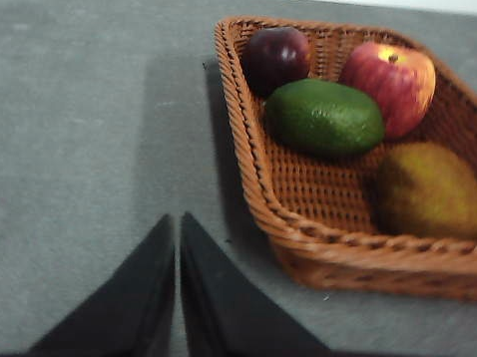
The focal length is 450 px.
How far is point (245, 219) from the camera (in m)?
0.293
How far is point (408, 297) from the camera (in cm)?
25.6
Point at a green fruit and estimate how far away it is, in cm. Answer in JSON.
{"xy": [324, 118], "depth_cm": 31.8}
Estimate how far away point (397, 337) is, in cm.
23.4
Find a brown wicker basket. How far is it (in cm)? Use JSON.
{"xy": [306, 201], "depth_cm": 30.0}
